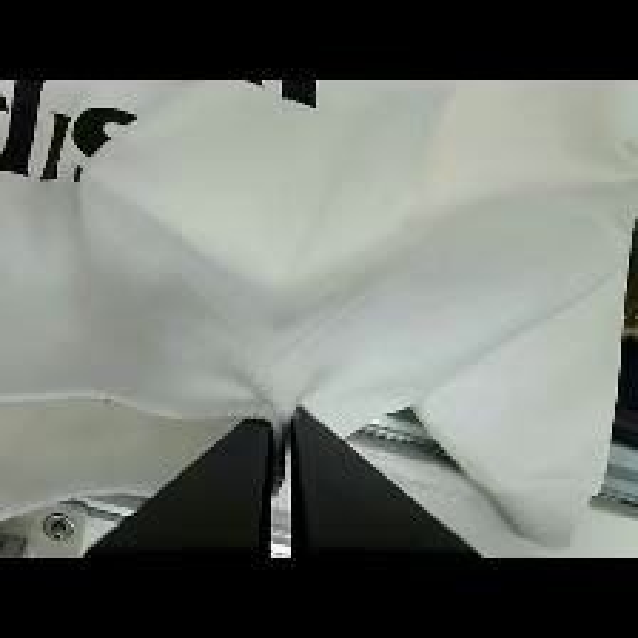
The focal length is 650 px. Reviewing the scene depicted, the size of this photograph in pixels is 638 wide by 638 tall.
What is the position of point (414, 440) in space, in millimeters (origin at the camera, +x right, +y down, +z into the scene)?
(90, 57, 428)

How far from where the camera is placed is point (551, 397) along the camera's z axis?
40.0cm

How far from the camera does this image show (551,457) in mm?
413

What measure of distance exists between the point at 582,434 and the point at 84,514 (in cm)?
33.0

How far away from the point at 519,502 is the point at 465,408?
0.078 m

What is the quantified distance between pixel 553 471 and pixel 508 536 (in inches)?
2.53

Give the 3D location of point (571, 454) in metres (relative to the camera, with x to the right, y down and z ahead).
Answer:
(0.186, 0.064, 0.412)

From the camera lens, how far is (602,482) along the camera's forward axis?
432 millimetres

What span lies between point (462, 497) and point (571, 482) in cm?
6.8

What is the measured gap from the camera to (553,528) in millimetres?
433

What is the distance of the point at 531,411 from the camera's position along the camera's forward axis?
0.404 m

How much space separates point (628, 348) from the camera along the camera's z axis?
394 millimetres

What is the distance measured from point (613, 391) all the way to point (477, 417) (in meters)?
0.083

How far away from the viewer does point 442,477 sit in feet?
1.430

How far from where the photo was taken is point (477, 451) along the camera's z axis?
41.4 centimetres

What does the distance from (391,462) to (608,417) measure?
136mm

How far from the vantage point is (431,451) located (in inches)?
16.93

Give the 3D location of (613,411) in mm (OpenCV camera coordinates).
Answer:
(208, 36, 404)
